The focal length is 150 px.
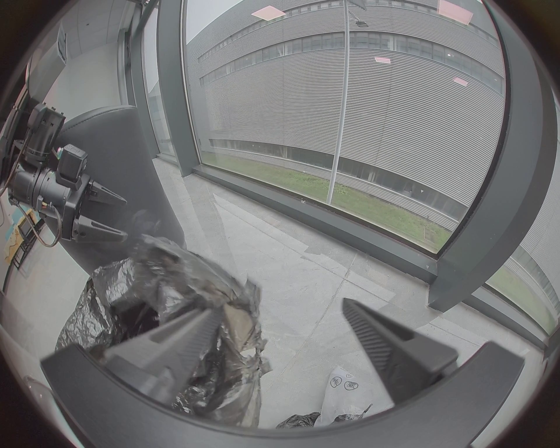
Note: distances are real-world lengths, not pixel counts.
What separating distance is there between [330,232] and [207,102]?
875 millimetres

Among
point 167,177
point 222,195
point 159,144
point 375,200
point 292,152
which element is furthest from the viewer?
point 159,144

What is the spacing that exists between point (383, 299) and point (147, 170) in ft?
2.12

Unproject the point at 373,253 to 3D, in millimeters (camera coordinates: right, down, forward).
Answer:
(282, 84, 404)

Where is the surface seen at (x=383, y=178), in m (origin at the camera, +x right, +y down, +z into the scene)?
(0.293, -0.128, 0.362)

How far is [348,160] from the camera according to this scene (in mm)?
403

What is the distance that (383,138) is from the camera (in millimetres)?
310

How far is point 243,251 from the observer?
45.0 centimetres

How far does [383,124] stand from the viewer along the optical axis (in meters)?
0.29

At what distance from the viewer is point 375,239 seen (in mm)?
408

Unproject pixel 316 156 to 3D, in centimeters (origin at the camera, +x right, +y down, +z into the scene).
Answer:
(12.2, -22.2, 46.2)

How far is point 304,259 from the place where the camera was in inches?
16.67

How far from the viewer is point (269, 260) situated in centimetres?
42.4

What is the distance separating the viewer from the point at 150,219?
0.900 ft

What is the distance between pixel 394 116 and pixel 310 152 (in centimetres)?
27.2

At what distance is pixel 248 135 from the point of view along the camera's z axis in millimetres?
588

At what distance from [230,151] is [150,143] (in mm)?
1756

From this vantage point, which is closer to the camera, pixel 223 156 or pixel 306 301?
pixel 306 301

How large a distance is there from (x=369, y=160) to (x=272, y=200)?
0.36 metres

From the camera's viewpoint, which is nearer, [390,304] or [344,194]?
[390,304]

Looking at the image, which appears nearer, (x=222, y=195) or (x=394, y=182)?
(x=394, y=182)

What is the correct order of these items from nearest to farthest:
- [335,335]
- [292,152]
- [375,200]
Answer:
[335,335]
[375,200]
[292,152]

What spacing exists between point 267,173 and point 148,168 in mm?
457
